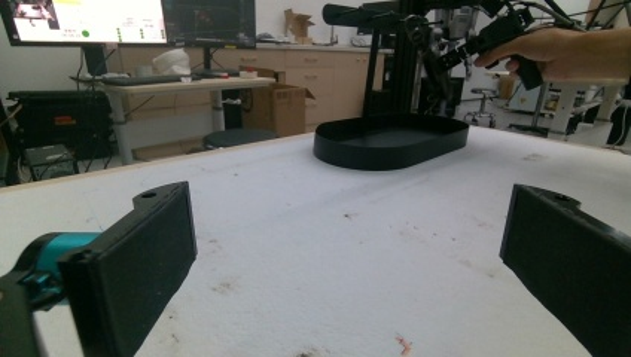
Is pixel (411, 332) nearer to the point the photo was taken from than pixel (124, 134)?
Yes.
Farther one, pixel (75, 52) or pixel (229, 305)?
pixel (75, 52)
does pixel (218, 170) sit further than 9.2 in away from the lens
Yes.
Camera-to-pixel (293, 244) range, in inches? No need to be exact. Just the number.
9
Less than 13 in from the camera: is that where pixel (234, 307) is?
Yes.
